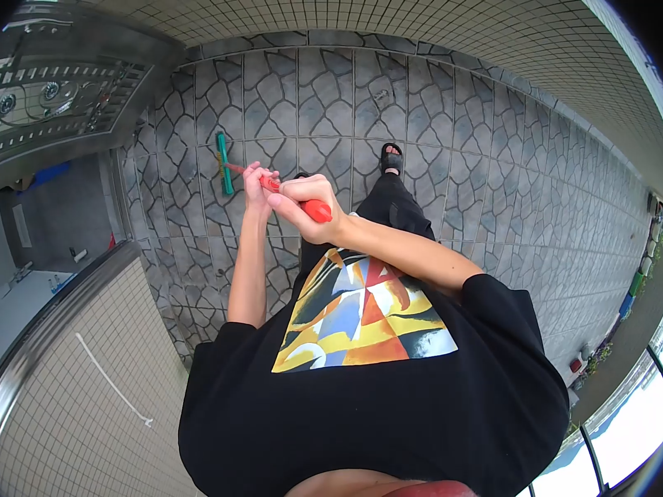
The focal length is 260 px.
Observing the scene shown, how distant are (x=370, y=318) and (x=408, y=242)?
12.8 cm

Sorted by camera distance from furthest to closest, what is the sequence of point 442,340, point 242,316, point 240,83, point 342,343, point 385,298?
point 240,83 > point 242,316 > point 385,298 > point 342,343 > point 442,340

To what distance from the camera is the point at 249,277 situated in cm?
46.1

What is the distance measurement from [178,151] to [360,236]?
4.634 ft

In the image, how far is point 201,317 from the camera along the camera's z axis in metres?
1.781

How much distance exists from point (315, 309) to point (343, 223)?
12.1 cm

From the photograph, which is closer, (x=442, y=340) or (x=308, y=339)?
(x=442, y=340)

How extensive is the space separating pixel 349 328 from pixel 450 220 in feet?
4.869

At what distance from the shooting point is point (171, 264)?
1562mm

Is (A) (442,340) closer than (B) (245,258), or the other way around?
(A) (442,340)

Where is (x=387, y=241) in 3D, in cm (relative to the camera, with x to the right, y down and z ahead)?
(7.6, -1.0, 34.5)

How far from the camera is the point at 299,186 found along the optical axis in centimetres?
29.6

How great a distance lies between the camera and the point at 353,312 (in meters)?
0.291

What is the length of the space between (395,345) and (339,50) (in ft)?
4.644

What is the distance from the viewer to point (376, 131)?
1286mm

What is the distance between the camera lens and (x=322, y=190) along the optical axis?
299 mm

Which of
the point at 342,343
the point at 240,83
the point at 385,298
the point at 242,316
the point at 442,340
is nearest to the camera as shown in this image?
the point at 442,340

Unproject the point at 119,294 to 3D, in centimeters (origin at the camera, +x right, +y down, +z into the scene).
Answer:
(-135.4, 27.5, 119.9)

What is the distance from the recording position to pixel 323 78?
1129 millimetres

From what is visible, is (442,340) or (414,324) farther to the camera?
(414,324)

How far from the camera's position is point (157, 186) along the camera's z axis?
131.8cm

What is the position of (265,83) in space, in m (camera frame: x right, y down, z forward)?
(-0.336, -0.900, 1.133)

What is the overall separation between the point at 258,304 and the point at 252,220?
0.166m
